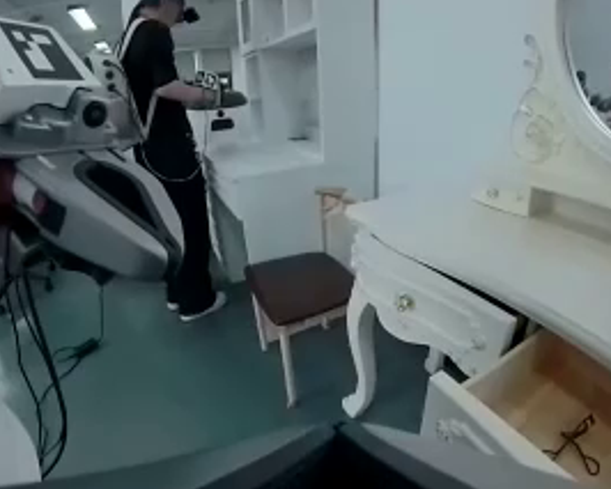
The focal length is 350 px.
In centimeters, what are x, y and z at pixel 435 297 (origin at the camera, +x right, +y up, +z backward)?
(22.4, -9.1, -56.7)

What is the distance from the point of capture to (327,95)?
1255 millimetres

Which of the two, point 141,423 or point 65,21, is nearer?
point 141,423

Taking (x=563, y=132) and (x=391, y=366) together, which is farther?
(x=391, y=366)

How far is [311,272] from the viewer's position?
4.188 ft

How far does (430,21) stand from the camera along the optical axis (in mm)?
988

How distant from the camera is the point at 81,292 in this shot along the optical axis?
6.966 feet

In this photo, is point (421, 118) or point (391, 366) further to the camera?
point (391, 366)

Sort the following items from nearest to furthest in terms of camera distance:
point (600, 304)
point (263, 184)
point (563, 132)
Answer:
point (600, 304), point (563, 132), point (263, 184)

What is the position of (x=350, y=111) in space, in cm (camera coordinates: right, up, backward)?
(17.0, 52.7, -131.8)

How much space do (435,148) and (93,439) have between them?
5.505 feet

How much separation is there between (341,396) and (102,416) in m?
0.989

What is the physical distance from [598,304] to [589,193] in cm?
31.4

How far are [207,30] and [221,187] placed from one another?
2.977 m

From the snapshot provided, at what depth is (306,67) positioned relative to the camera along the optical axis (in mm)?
1663

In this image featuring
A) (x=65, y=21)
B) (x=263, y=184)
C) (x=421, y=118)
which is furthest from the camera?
(x=65, y=21)

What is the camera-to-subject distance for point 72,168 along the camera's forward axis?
183mm

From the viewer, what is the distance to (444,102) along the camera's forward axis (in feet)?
3.363

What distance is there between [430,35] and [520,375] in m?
1.060

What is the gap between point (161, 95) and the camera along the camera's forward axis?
139.9 centimetres

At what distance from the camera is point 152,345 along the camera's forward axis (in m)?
1.631

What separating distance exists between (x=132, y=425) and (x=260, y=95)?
1615mm

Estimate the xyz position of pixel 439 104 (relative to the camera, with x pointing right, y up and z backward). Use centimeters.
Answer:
(43.2, 46.6, -104.7)
